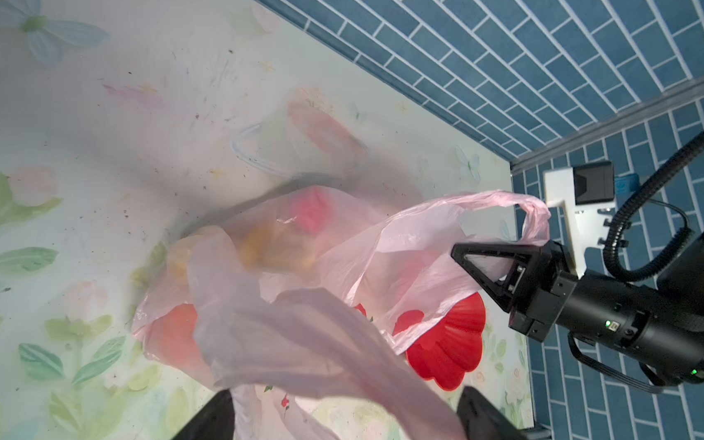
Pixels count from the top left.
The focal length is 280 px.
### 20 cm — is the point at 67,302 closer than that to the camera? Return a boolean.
false

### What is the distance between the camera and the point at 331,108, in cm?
57.4 cm

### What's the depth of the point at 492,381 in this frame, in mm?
640 mm

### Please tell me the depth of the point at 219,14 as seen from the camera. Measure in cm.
49.2 cm

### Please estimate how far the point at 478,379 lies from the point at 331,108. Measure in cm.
63.9 cm

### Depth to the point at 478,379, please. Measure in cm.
61.4 cm

